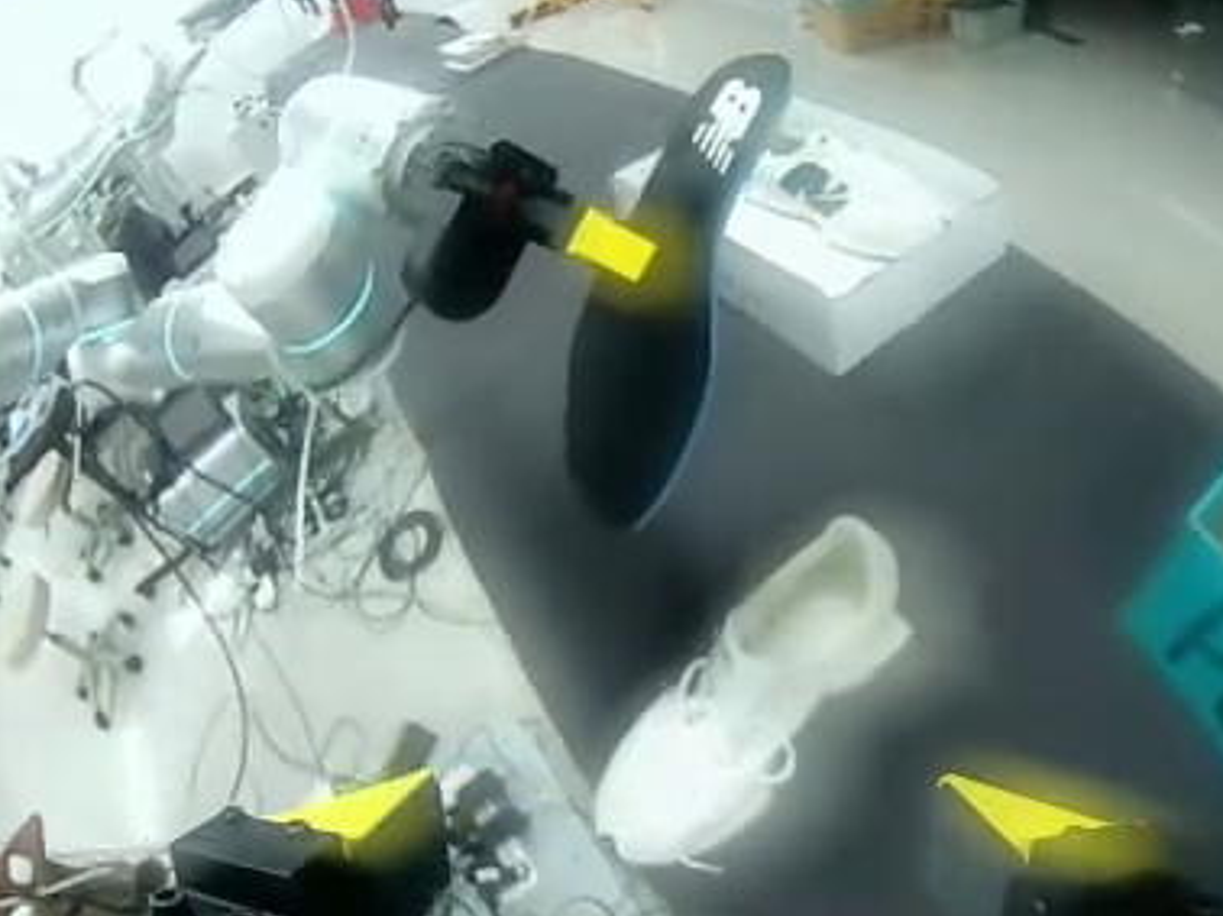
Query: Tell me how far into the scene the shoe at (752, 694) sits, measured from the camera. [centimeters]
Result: 40.7 cm.
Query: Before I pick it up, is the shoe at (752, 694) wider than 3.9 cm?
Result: Yes.
